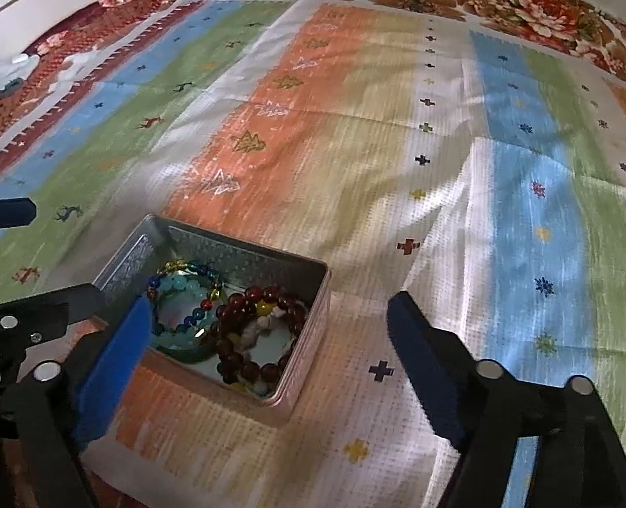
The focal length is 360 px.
Question: Need depth of point (181, 124) from the camera. Give it in inches.
Answer: About 15.5in.

Question: Depth ordering question: point (360, 440) in front of point (513, 293) relative to the camera?
Answer: yep

Question: Next: point (286, 397) or point (325, 349), which is closer to the camera?
Answer: Point (286, 397) is closer to the camera.

Question: Report the depth value at point (52, 147). Give it in inches.
Answer: That's 14.9in.

Question: What's the camera depth reading for point (134, 79) (inches)?
Answer: Roughly 18.5in from the viewpoint.

Question: Distance between point (52, 147) and point (286, 397) please
Give it in inches.
Answer: Around 18.0in, point to point.

